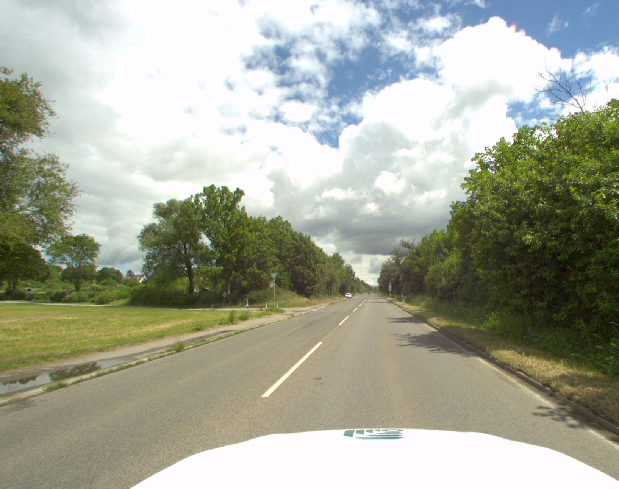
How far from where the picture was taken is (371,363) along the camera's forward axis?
7.50 meters

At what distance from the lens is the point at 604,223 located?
7532 mm

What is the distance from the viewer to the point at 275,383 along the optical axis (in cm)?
622

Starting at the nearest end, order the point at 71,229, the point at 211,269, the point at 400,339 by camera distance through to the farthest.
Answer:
the point at 400,339 < the point at 71,229 < the point at 211,269

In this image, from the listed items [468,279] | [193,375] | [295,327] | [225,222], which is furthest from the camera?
[225,222]

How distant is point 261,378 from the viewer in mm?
6615

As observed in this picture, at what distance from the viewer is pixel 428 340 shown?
10.7 m

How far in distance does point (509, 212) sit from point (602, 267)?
2988 mm

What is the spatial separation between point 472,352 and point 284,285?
44689mm

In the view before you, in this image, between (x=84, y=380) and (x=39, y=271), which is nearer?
(x=84, y=380)

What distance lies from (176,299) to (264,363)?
47122 mm

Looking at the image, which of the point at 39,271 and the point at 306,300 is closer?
the point at 39,271

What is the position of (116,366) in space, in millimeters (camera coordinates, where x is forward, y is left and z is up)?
(9428, 4539, -2929)

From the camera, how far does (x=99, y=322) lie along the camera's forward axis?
28.8 meters

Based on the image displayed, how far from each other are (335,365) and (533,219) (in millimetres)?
6818

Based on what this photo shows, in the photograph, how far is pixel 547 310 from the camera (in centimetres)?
981

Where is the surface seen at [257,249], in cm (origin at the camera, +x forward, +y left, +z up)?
(4857, 627, -83)

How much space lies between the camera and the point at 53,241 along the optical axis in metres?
12.1

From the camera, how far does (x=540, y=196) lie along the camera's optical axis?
9053 millimetres

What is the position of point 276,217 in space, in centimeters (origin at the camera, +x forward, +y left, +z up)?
(5756, 445, 374)

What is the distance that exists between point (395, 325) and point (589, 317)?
27.0 feet

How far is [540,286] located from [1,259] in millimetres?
14126

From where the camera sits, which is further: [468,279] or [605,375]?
[468,279]
